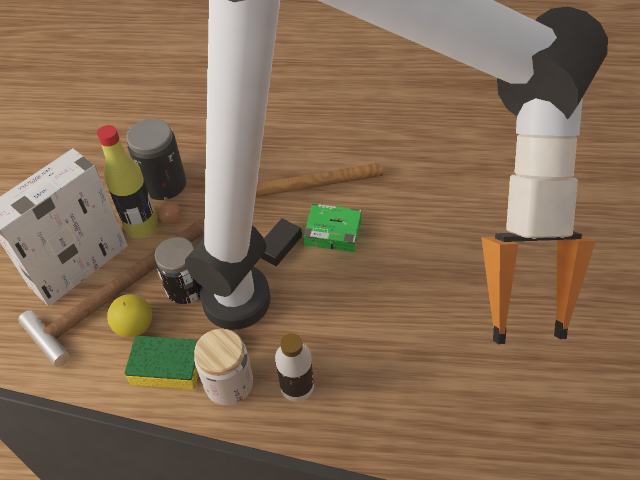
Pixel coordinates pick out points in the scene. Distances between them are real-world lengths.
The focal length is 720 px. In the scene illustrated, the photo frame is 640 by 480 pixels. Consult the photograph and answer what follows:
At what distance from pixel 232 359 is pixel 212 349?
0.034 meters

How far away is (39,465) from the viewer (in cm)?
66.1

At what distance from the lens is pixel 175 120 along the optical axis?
57.01 inches

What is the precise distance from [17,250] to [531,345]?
2.605ft

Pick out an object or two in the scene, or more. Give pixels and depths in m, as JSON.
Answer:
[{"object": "hammer", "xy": [89, 305], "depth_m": 1.156}, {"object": "box", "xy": [59, 226], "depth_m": 1.106}]

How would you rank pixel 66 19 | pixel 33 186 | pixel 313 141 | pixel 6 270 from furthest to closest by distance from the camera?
pixel 66 19
pixel 313 141
pixel 6 270
pixel 33 186

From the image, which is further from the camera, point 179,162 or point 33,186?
point 179,162

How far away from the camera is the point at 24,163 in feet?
4.557

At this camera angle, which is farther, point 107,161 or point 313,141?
point 313,141

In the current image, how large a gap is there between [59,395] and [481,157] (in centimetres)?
84.8

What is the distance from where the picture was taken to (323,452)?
101.9cm

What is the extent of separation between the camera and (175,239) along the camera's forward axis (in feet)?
3.711

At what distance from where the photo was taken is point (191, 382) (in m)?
1.065

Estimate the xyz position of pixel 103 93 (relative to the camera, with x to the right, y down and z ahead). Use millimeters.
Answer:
(-455, -308, 1506)

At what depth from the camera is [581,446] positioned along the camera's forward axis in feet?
3.318

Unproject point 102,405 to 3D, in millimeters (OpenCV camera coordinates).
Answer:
(-326, 248, 1075)

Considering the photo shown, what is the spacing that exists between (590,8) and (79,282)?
125.4cm

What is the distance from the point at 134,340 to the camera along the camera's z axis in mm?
1098
